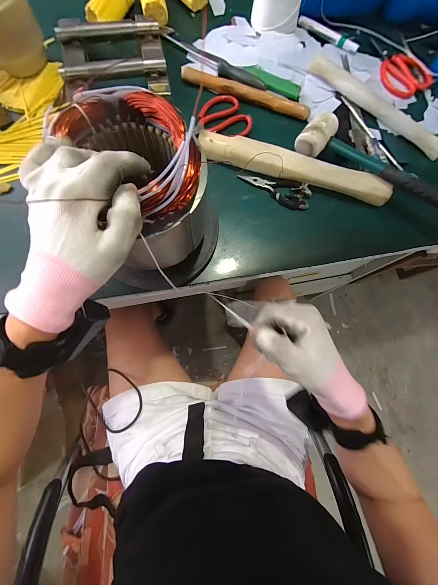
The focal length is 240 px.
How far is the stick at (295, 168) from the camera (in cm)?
40.4
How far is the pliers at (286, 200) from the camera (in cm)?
40.7
